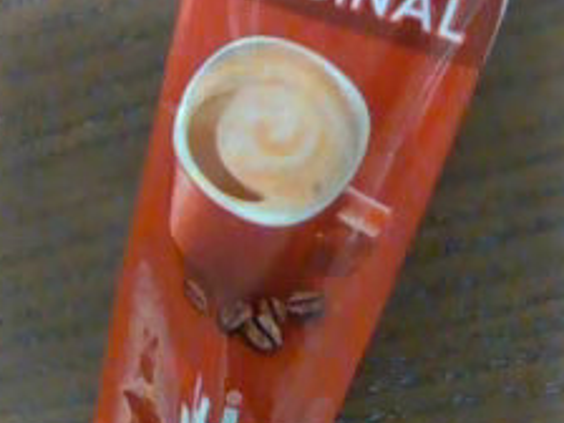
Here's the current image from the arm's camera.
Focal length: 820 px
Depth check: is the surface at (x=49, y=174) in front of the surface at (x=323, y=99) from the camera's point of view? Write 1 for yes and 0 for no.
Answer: 0
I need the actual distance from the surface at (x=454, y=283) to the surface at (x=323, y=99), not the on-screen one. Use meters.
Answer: About 0.029 m.
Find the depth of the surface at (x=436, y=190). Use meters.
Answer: About 0.092 m.
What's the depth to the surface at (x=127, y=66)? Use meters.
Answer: About 0.093 m.
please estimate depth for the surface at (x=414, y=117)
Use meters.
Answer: About 0.077 m.
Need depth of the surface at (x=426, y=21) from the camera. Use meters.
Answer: About 0.075 m.
